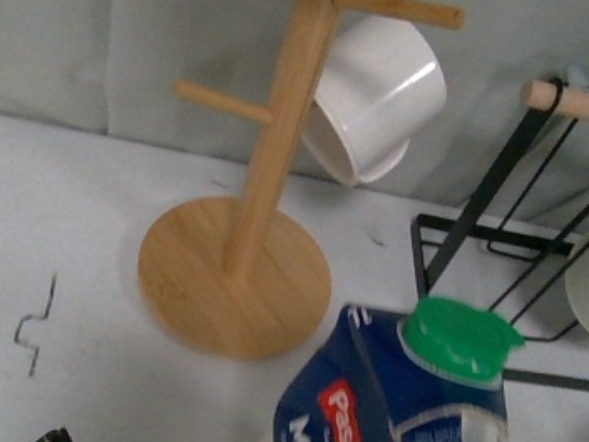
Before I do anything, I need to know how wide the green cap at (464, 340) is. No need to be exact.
30 mm

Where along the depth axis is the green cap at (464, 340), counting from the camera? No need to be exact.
186 mm

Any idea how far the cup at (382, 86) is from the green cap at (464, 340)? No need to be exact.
187 mm

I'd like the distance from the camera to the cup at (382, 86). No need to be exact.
332 mm

